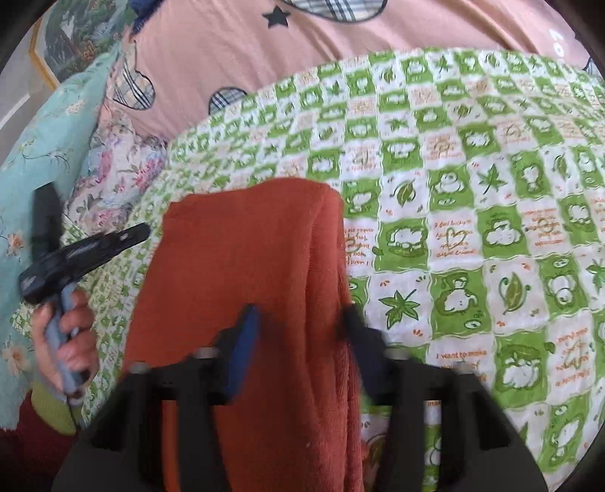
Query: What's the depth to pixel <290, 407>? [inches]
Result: 4 in from the camera.
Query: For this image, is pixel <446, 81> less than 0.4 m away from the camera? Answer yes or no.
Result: Yes
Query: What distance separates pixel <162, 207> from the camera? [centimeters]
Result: That's 39 cm.
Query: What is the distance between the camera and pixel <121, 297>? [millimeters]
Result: Looks like 307 mm.
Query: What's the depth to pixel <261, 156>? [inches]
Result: About 11 in.
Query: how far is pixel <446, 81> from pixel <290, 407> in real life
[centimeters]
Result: They're about 35 cm apart.
